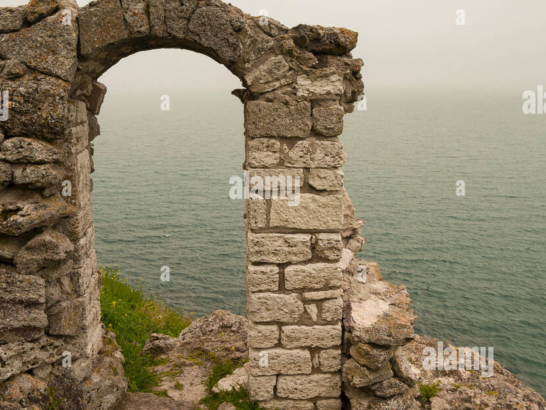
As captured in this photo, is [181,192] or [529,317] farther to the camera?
[181,192]

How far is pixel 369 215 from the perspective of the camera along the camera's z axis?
20.6 meters

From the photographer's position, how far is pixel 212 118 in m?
64.5

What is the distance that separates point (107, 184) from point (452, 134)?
108 ft

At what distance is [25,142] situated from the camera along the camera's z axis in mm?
4823

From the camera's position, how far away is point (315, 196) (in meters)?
5.16

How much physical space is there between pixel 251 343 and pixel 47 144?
290 centimetres

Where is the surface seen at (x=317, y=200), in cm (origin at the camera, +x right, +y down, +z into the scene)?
(46, -5, 517)

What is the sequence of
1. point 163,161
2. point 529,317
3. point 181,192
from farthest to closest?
point 163,161 → point 181,192 → point 529,317

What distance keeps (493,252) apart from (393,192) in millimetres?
7240

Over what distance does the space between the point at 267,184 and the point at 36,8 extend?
2782mm

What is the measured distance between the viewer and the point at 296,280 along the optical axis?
5.25 metres

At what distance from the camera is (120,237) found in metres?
17.6

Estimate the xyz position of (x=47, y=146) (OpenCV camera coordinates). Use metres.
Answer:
(-2.21, -0.57, 4.92)

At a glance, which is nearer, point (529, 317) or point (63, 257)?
point (63, 257)

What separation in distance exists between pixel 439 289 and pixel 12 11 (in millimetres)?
13131

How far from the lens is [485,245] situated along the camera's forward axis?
18.0 m

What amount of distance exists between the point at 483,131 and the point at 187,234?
3970cm

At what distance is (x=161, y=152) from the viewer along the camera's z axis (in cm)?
3346

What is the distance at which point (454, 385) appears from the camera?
7.54 metres

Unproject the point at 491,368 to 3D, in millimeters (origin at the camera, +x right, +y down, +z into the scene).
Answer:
(3598, 2696, 8285)

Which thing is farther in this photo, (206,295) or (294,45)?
(206,295)

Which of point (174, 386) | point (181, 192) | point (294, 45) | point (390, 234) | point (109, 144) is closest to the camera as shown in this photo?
point (294, 45)
